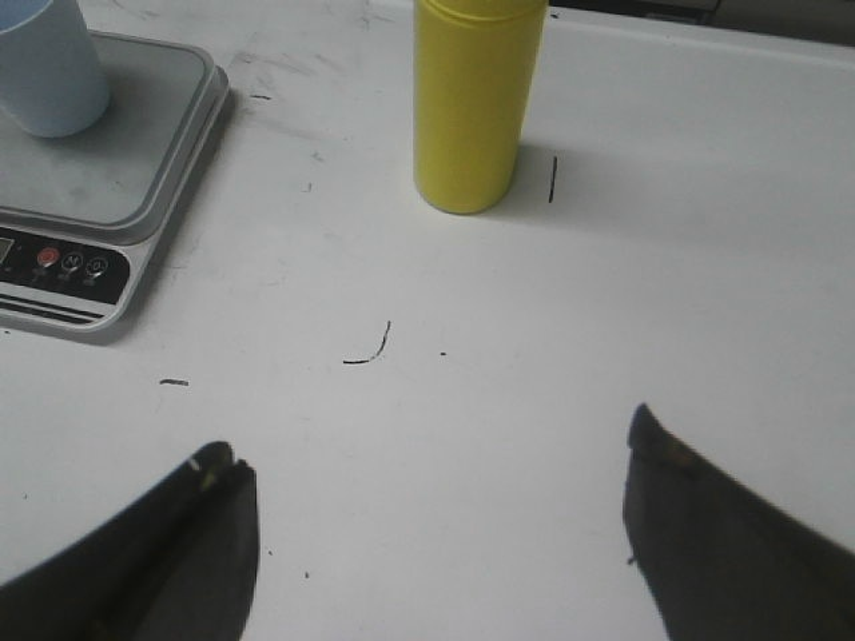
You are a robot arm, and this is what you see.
> If the image were spun a whole turn in its own plane, would the yellow bottle at (476, 46) lie to the right or left of the cup?
Options: left | right
right
> If the gripper drifted off the cup and ended up over the yellow bottle at (476, 46), which way did it drift, right or left?
Options: right | left
right
